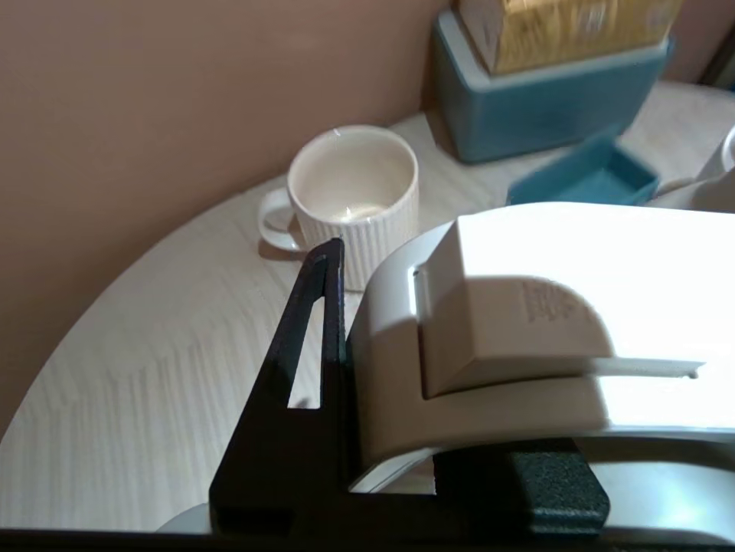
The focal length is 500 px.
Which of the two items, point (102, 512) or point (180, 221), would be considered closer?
point (102, 512)

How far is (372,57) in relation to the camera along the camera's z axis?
462 mm

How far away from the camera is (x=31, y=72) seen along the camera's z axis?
1.080 ft

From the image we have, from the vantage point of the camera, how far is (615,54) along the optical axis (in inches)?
15.71

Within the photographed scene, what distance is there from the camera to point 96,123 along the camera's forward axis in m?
0.38

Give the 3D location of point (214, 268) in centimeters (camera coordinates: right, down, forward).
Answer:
(-14.4, -0.7, 45.9)

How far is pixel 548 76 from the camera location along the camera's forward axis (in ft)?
1.31

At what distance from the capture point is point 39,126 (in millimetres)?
355

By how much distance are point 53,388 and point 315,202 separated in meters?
0.27

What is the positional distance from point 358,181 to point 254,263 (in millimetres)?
127

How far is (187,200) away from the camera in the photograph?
1.531 feet

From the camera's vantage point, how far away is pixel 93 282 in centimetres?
47.5

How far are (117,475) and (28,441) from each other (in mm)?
83

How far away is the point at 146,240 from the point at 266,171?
0.14 meters

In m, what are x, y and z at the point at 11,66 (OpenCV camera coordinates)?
(-0.240, -0.142, 0.321)
